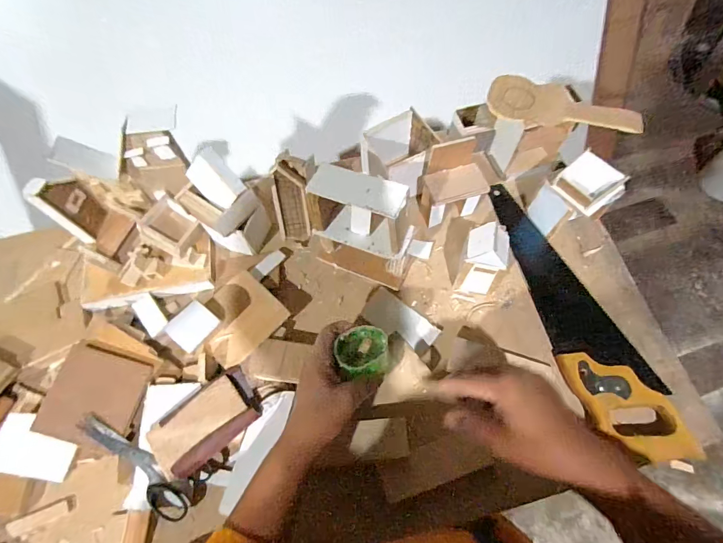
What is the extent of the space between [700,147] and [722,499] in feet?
4.348

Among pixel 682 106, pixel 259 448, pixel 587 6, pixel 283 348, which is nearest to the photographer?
pixel 259 448

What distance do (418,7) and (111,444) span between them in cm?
110.3

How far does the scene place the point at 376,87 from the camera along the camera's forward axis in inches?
41.32

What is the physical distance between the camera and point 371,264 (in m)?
0.529

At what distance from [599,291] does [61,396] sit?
0.659 meters

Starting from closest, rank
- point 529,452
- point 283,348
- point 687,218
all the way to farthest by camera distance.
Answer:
point 529,452, point 283,348, point 687,218

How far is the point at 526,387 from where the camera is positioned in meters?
0.331

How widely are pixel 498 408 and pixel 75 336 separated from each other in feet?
1.653

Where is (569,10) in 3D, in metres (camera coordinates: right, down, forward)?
(0.490, -0.606, 0.938)

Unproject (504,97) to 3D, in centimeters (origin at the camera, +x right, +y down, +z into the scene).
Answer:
(18.9, -22.6, 52.2)

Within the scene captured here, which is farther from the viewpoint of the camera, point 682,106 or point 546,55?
point 682,106

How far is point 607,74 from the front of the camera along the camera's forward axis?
1.249 m

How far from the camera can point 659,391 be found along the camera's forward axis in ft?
1.443

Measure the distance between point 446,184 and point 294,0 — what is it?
2.358 feet

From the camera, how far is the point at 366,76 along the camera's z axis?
3.441 feet

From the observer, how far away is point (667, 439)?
1.059 m

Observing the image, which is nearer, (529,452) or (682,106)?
(529,452)

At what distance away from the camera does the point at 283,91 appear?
989mm

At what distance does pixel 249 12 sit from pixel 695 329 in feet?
5.307

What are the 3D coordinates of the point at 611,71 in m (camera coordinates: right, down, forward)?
(0.785, -0.619, 1.236)

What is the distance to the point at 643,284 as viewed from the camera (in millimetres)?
1396

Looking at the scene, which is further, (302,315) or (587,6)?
(587,6)
